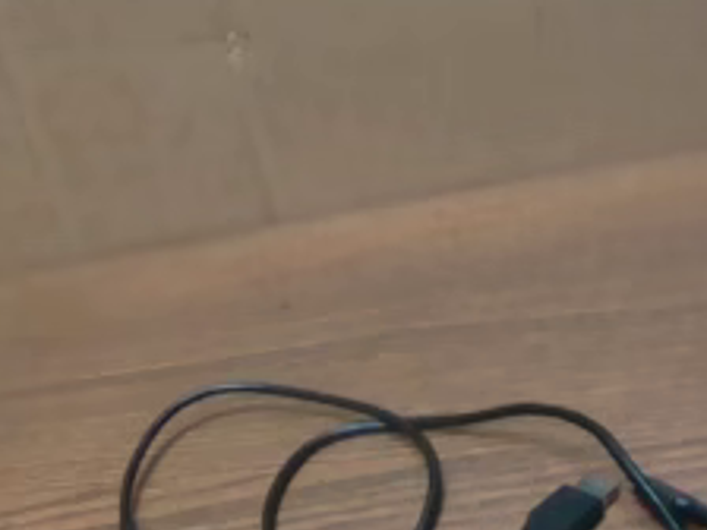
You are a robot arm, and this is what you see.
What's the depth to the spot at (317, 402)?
approx. 18.2 in

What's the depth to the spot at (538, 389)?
approx. 17.2 in

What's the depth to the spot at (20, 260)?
approx. 27.2 in

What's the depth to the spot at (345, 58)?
approx. 23.8 in

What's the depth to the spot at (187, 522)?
approx. 16.1 in

